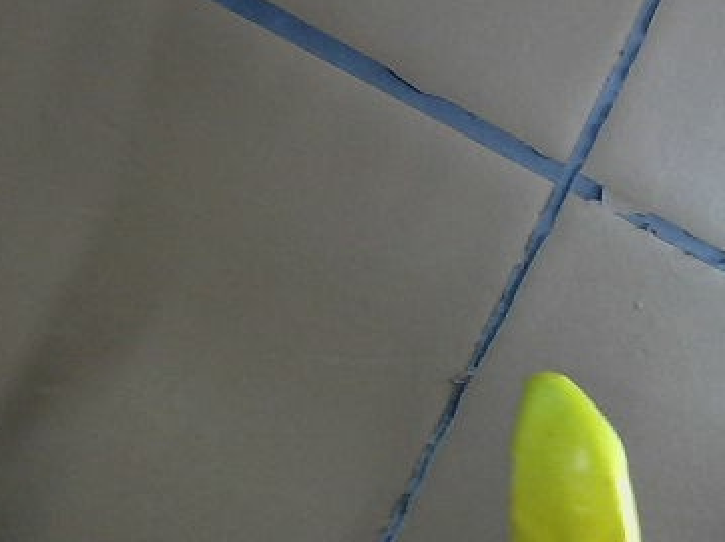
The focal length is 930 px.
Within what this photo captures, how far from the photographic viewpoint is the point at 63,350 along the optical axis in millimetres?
364

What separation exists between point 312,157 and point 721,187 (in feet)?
0.78

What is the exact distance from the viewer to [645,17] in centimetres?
44.0

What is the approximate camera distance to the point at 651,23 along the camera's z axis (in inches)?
17.41

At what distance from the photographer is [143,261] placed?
0.37m

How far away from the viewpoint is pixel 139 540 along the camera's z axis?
405 mm

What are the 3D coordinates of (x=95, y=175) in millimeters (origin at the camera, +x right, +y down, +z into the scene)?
(-101, -36, 348)

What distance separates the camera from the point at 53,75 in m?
0.33

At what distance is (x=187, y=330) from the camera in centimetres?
38.5

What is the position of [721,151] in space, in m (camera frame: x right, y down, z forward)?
(0.187, -0.062, 0.488)

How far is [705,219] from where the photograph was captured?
49.7 cm

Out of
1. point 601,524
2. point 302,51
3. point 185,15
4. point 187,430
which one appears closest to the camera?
point 601,524

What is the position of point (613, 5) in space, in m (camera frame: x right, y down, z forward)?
(0.117, -0.124, 0.429)

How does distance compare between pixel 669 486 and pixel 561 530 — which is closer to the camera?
pixel 561 530

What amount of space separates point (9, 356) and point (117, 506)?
3.27 inches

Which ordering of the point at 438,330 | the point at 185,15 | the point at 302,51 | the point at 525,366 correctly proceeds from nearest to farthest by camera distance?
the point at 185,15, the point at 302,51, the point at 438,330, the point at 525,366

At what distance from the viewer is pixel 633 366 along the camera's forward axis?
50.6 cm

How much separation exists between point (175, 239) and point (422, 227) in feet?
0.37

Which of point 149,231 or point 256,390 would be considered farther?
point 256,390

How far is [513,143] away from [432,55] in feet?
0.20

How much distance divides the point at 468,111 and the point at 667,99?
0.12 metres

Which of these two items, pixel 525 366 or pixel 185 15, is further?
pixel 525 366
